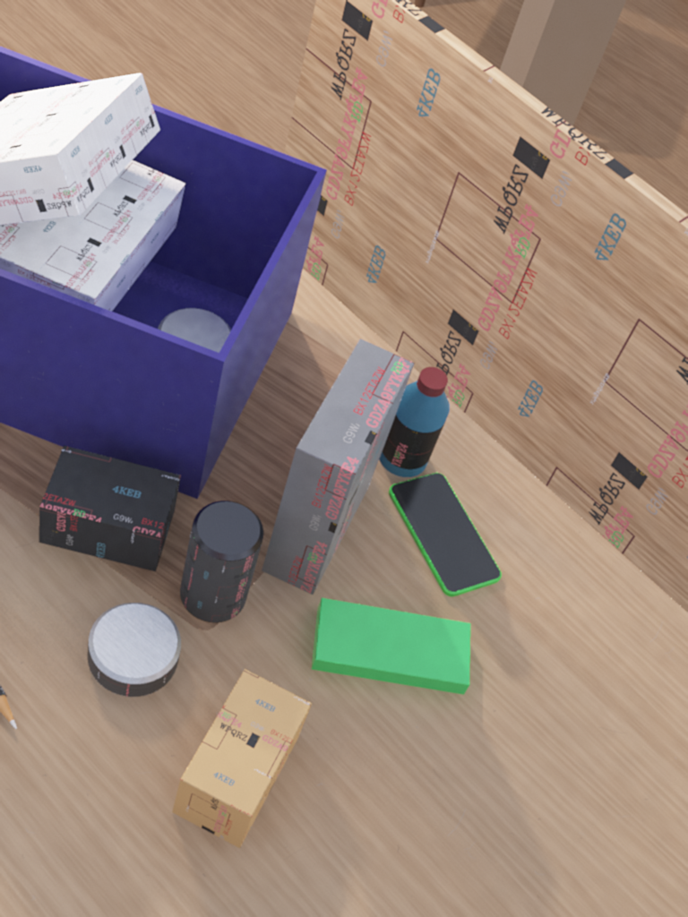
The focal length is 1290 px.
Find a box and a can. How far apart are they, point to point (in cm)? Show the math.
Box: at (391, 646), depth ≈ 126.1 cm
Can: at (133, 649), depth ≈ 118.9 cm
Difference in the image plane ≈ 24.0 cm
Depth difference = 126.1 − 118.9 = 7.2 cm
Distance = √(difference in the image plane² + depth difference²) = √(24.0² + 7.2²) = 25.1 cm
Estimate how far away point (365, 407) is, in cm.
118.9
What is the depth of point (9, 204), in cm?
120.5
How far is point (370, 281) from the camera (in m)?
1.95
